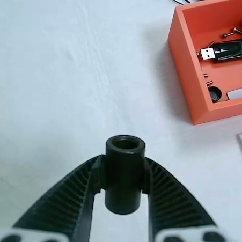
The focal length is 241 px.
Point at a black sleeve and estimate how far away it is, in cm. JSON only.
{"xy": [125, 185], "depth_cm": 13.2}
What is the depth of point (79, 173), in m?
0.118
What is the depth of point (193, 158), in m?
0.235
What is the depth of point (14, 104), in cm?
25.1
